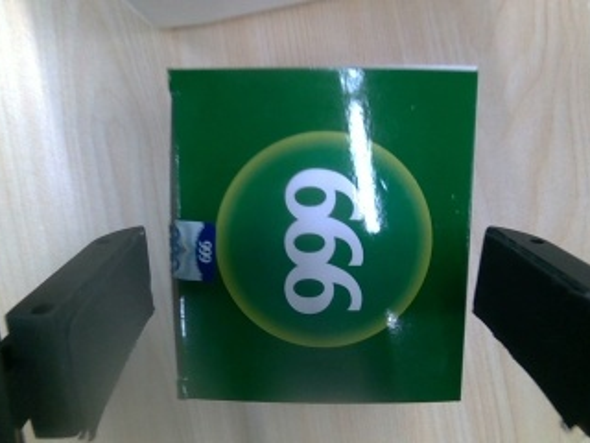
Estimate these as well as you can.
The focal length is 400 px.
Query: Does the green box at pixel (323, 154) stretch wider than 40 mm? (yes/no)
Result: yes
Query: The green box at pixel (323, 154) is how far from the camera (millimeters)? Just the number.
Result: 96
